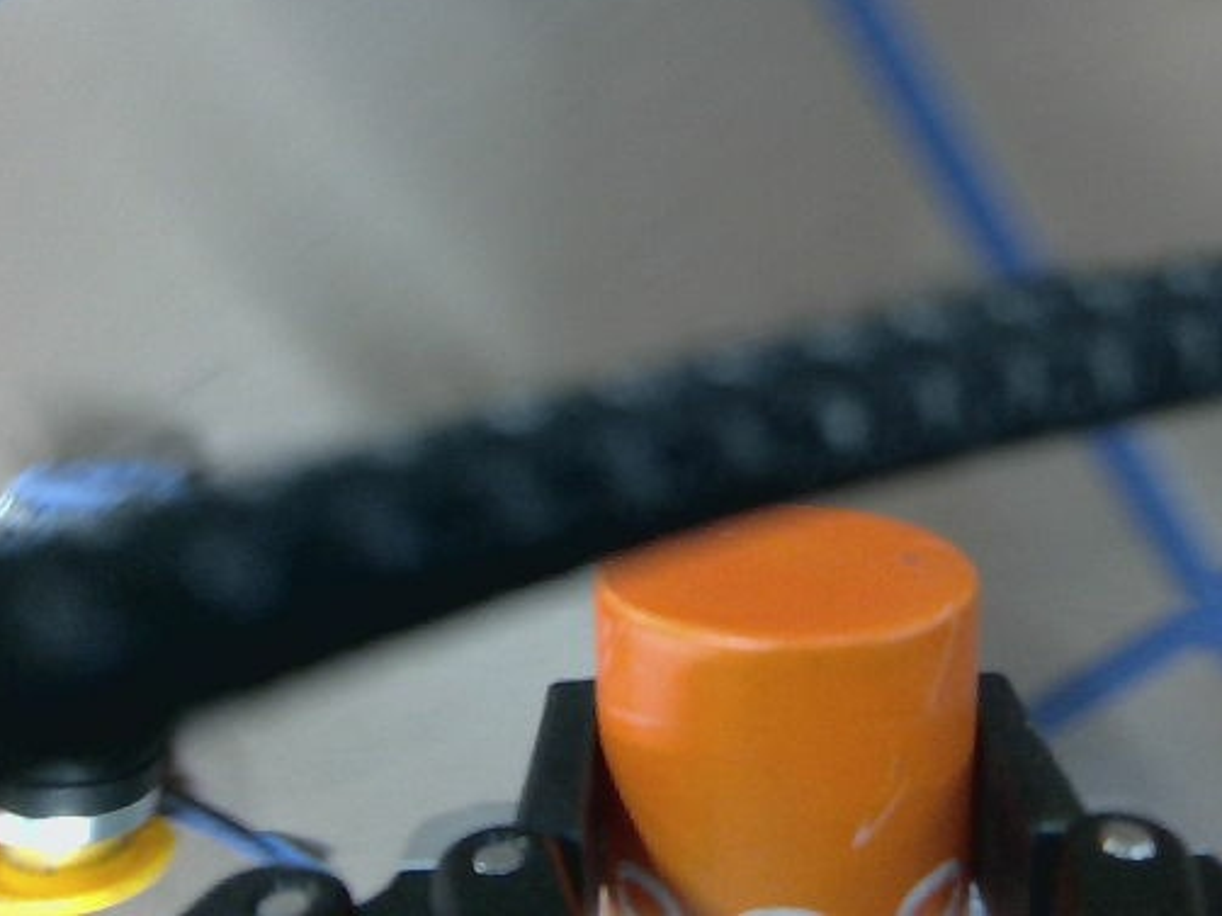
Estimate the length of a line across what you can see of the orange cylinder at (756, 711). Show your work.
Physical size: about 4.1 cm
Edges: (598, 711), (975, 711)
Size in pixels = 975 - 598 = 377 px
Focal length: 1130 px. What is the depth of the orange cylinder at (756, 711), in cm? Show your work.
Depth = focal length * physical size / size in pixels = 1130 * 4.1 / 377 = 12.3 cm
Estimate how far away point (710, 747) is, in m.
0.114
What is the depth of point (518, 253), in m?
0.203
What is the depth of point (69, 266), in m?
0.202
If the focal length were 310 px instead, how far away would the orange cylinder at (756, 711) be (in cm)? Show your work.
Depth = focal length * physical size / size in pixels = 310 * 4.1 / 377 = 3.4 cm
